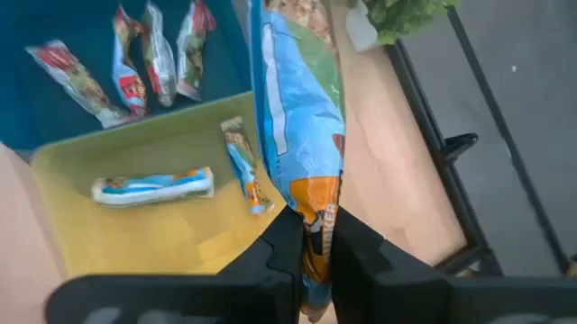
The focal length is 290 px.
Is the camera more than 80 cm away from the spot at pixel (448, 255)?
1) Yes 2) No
2) No
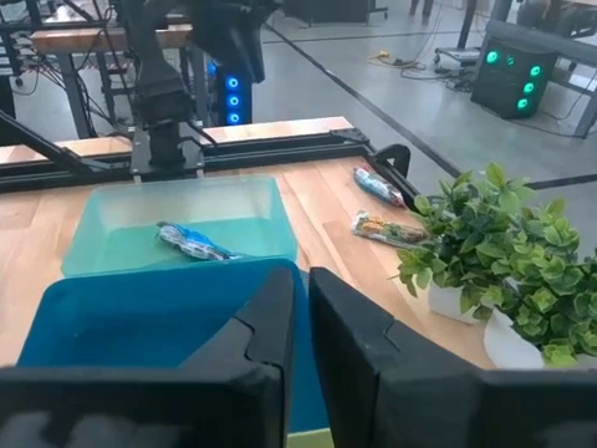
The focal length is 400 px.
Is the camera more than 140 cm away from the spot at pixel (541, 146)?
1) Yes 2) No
1) Yes
